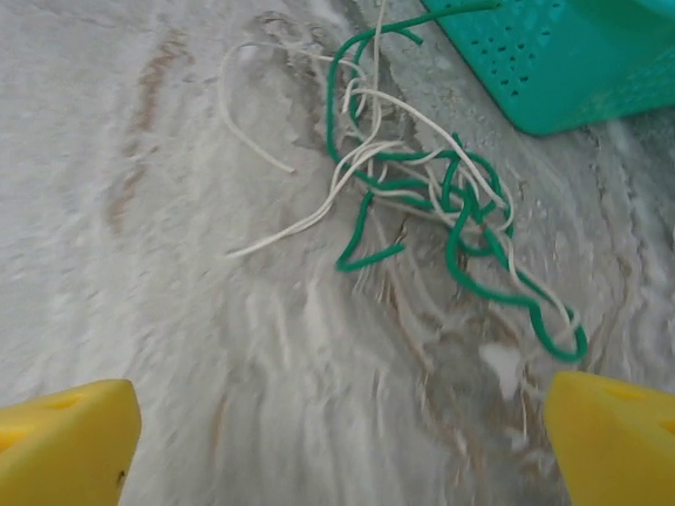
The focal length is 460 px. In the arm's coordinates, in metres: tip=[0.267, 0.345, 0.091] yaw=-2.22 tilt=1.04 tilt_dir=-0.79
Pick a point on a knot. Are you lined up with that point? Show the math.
Knot: pixel (429, 184)
Spot straight below the gripper: (293, 448)
Gap right in the picture ~ 0.061 m
Gap up in the picture ~ 0.118 m
Picture right, in the arm's axes = (cos(yaw), sin(yaw)) = (cos(-2.22), sin(-2.22)) = (-0.605, -0.797)
Picture up, in the arm's axes = (-sin(yaw), cos(yaw)) = (0.797, -0.605)
Move = gap right * picture right + gap up * picture up = 0.061 * (-0.605, -0.797) + 0.118 * (0.797, -0.605) = (0.057, -0.120) m
Target = tip + move = (0.267, 0.345) + (0.057, -0.120) = (0.324, 0.225) m
Length of the move = sqrt(0.057**2 + (-0.120)**2) = 0.133 m
Lined up (within 0.02 m)? 0.133 >= 0.02, so no
